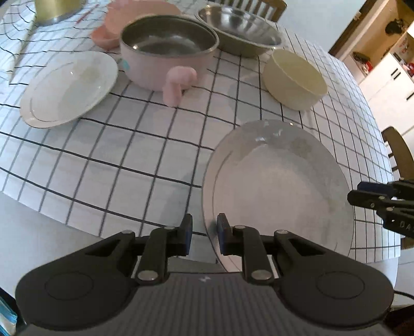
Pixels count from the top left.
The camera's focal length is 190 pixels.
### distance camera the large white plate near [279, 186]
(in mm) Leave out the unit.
203

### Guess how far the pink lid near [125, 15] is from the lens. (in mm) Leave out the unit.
283

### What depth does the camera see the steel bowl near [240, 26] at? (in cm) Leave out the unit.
33.6

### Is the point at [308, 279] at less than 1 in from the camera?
nope

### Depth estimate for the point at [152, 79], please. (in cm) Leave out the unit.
19.7

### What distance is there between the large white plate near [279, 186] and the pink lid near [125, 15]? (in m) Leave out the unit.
0.438

